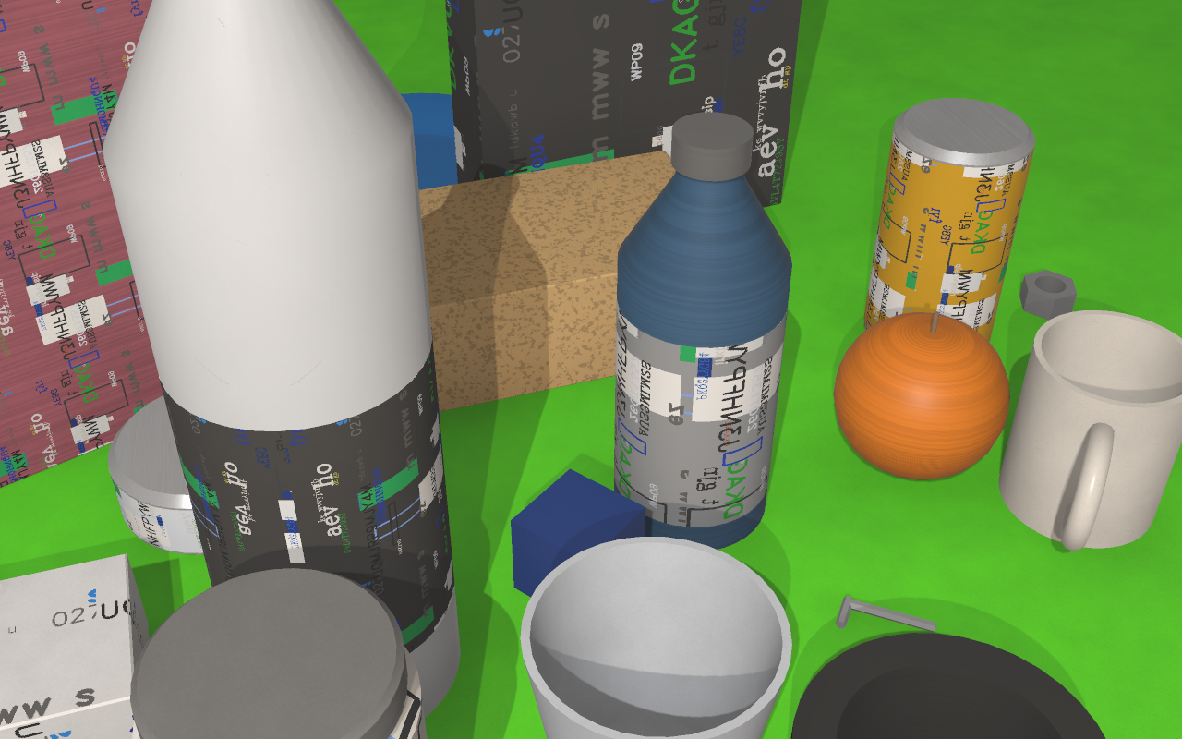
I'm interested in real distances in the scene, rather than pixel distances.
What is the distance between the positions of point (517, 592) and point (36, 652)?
0.186m

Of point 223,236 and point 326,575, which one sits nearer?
point 223,236

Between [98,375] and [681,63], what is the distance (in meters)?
0.345

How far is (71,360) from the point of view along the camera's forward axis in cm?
58.9

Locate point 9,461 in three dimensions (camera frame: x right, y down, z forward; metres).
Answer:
(-0.265, 0.042, 0.595)

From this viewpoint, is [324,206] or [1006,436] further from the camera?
[1006,436]

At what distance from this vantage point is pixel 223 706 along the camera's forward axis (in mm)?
342

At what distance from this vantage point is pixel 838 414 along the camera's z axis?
23.38 inches

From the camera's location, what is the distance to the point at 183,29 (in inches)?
13.36

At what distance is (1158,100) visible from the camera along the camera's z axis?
0.919 metres

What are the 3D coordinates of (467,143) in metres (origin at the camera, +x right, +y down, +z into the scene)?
(-0.068, -0.125, 0.721)

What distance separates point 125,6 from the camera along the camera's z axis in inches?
20.68

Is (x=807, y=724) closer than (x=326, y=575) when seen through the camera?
No

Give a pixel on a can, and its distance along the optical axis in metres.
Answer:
[949,212], 0.616 metres

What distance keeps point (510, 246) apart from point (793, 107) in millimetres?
340

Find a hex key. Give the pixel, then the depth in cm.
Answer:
(881, 613), 53.6 cm

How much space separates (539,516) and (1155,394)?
0.279m

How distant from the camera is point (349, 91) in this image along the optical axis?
35.6 centimetres

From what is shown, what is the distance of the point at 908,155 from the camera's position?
2.020 feet
